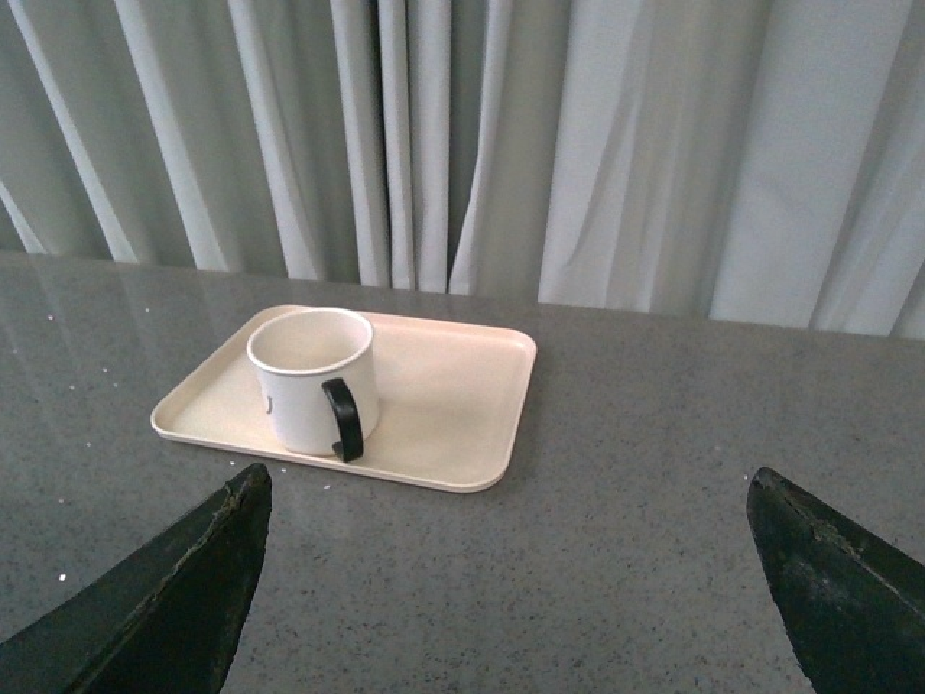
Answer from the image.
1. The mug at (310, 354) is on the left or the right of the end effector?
left
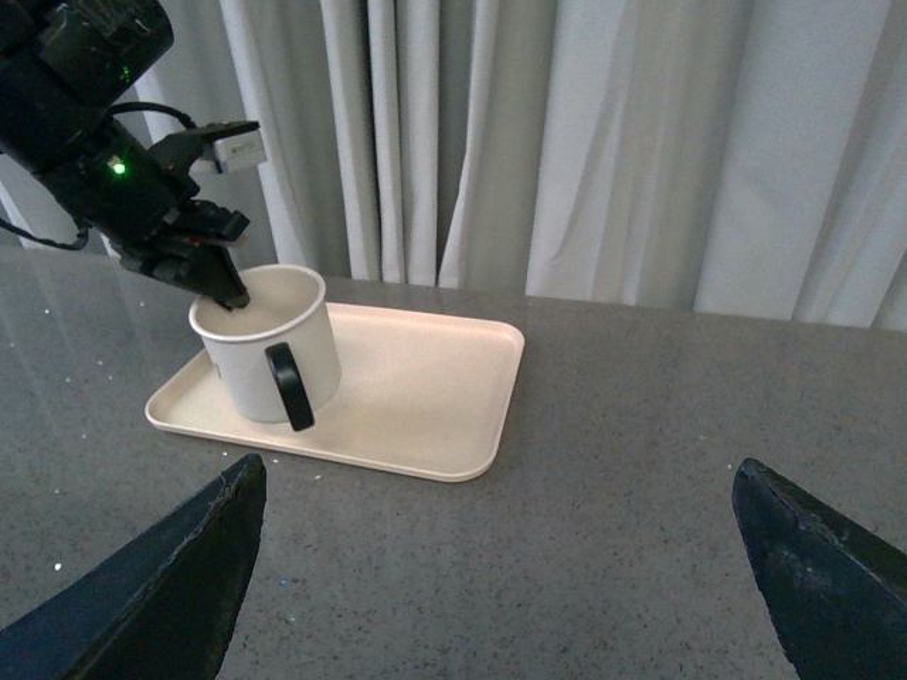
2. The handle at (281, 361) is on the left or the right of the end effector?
left
